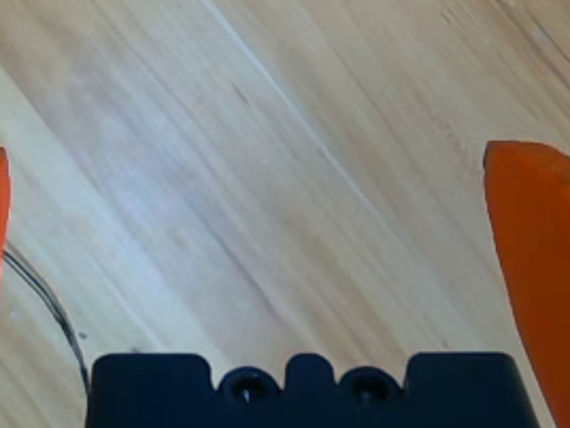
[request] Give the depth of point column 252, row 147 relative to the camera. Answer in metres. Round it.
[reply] 0.36 m
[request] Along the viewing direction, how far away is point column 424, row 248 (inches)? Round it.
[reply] 15 in
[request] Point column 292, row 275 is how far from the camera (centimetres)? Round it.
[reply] 37 cm
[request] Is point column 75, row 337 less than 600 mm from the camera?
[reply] yep
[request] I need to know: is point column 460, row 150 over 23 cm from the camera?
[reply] yep
